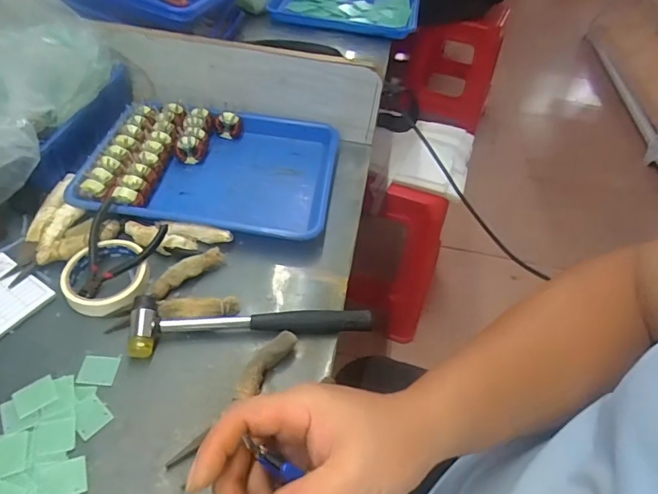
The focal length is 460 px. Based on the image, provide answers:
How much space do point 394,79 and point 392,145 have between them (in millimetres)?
1664

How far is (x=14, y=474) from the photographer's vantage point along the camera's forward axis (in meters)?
0.360

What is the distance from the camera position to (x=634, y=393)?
285 mm

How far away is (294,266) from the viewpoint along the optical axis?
57.9 centimetres

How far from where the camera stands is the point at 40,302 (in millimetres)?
478

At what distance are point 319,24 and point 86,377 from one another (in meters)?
0.880

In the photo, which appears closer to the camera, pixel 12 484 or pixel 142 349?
pixel 12 484

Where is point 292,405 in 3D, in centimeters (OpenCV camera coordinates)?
(-2.2, 9.4, 27.5)

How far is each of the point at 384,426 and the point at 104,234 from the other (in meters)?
0.409

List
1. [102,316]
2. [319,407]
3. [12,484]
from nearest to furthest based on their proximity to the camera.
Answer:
[319,407] → [12,484] → [102,316]

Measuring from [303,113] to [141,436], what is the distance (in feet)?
1.710

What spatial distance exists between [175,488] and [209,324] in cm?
15.2

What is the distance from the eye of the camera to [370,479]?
264mm

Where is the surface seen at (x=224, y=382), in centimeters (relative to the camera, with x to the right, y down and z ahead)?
(-10.2, 13.2, 44.7)

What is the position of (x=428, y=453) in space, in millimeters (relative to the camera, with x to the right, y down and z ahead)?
(58, 122, 281)

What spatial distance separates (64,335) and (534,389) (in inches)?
17.10

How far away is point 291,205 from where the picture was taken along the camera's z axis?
62.1 centimetres

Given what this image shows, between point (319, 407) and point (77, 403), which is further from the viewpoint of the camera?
point (77, 403)

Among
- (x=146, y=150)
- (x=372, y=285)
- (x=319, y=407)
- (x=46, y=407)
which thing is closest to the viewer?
(x=319, y=407)

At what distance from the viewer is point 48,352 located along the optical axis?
0.442 m

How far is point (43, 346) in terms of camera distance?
0.447 m

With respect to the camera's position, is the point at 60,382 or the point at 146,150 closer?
the point at 60,382

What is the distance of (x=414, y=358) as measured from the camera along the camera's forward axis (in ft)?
4.554
